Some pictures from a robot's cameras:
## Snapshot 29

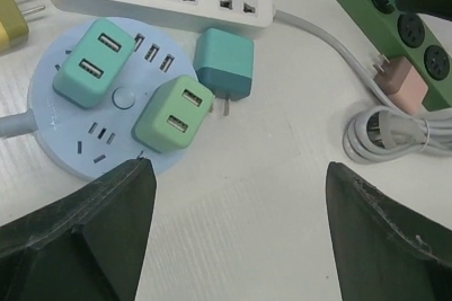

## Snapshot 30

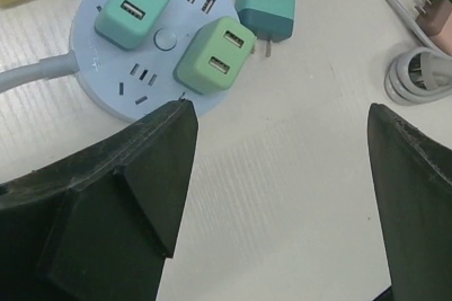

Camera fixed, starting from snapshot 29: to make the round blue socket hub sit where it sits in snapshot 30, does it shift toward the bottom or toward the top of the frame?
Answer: toward the top
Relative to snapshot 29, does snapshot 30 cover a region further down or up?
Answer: down
